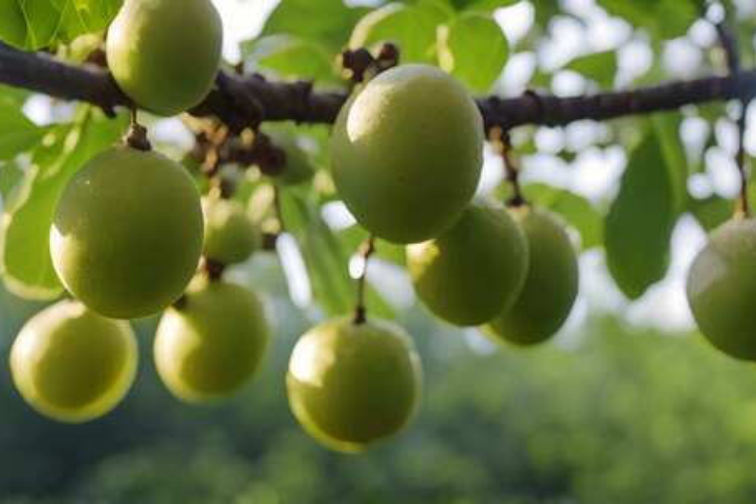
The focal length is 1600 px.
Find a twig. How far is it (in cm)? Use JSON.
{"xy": [362, 281], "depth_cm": 42.0}
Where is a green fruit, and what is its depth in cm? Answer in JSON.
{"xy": [408, 153], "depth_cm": 33.4}
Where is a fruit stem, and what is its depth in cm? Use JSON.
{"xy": [741, 166], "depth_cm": 41.3}
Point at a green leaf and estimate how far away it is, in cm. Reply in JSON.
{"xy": [42, 203], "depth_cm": 40.5}
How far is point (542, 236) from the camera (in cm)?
40.5
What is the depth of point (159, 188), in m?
0.340
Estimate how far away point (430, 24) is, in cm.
43.6
